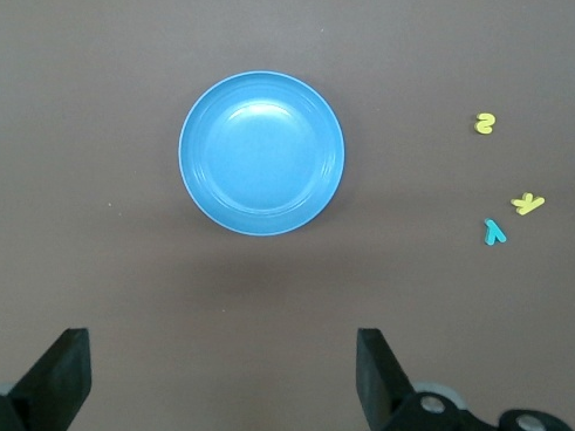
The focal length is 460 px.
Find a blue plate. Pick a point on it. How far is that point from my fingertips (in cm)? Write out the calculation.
Where the fingertips would meet: at (224, 338), depth ≈ 16.4 cm
Blue plate: at (261, 152), depth ≈ 56.1 cm
Ahead = object depth − fingertip depth = 56.1 − 16.4 = 39.7 cm
Right of the fingertips ≈ 2.1 cm
Down from the fingertips ≈ -7.9 cm
Total distance = √(ahead² + right² + down²) = √(39.7² + 2.1² + (-7.9)²) = 40.5 cm
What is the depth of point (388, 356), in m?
0.128
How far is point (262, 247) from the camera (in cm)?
58.4
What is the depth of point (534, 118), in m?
0.547
